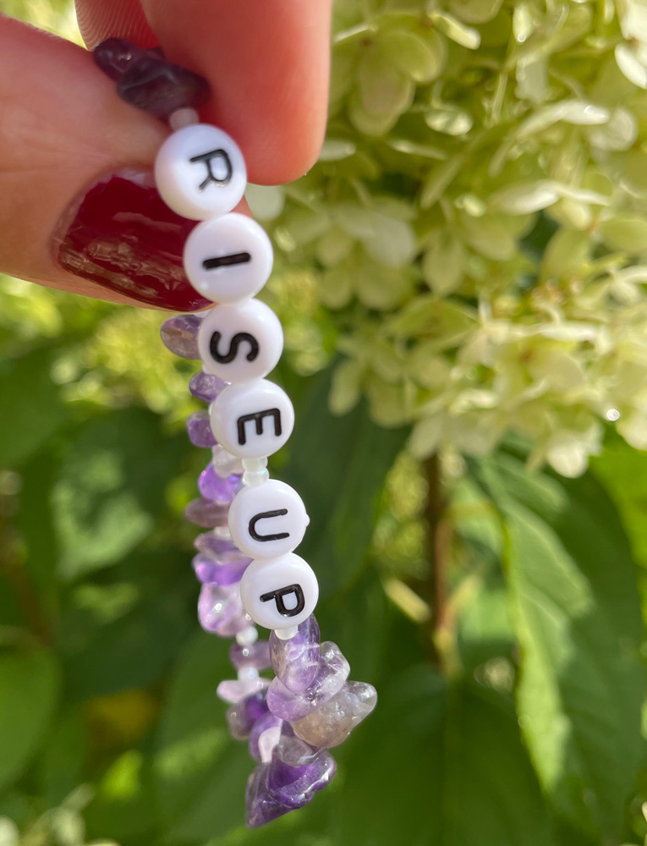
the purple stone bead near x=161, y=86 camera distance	8.6 cm
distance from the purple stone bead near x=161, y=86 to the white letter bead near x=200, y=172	0.8 cm
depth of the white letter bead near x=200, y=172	8.4 cm
